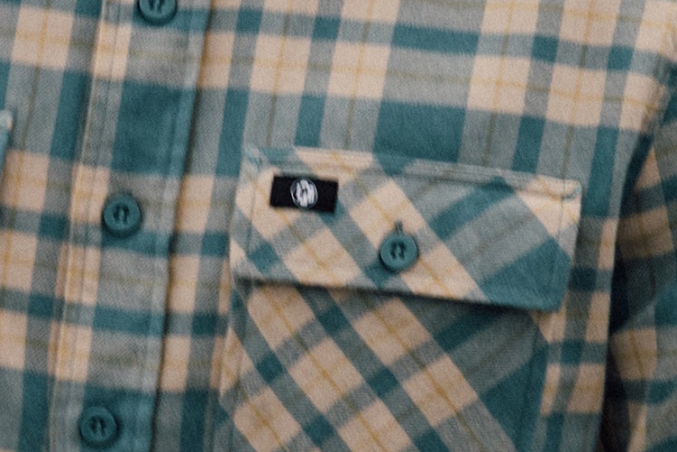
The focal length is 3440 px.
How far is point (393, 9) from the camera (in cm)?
133.2
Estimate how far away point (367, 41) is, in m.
1.337
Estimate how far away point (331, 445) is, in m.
1.363
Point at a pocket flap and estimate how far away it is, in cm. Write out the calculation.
Location: (416, 201)
Edge pixels: (236, 212), (571, 244)
Size in pixels = √((571 − 236)² + (244 − 212)²) = 337 px
Actual size ≈ 13.1 cm
Distance = focal length × actual size / size in pixels = 3440 × 13.1 / 337 = 133.7 cm
